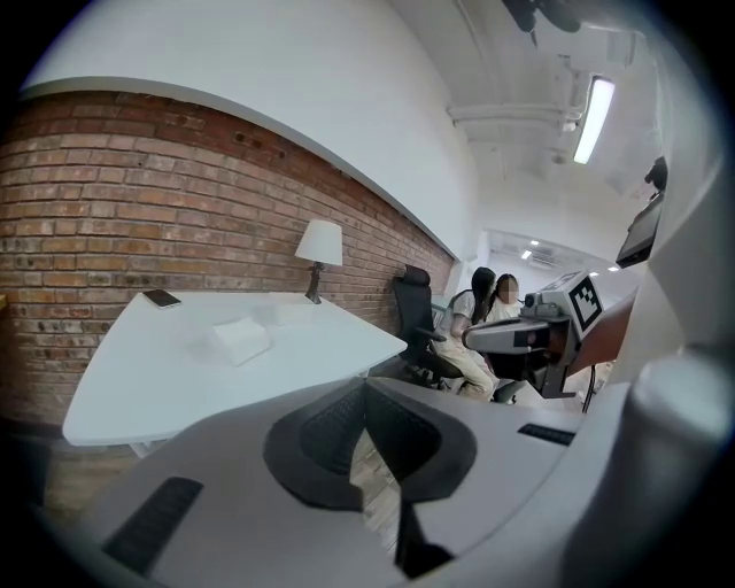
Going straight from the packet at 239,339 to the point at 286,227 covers 612 millimetres.
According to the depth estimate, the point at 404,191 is 1073 millimetres from the camera.
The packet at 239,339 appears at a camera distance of 277 millimetres.
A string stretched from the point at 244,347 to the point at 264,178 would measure 681 millimetres.
